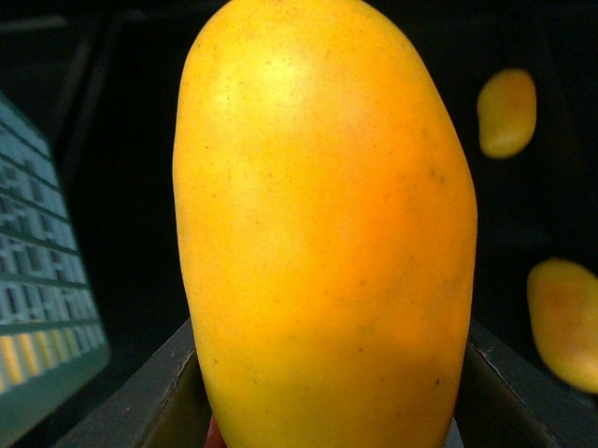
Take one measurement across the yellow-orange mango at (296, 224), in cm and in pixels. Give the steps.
Actual size ≈ 5.7 cm
Edges: (177, 224), (476, 224)
Size in pixels = 476 - 177 = 299 px
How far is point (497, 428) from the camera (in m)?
0.07
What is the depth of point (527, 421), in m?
0.06
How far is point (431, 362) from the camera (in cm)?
6.7
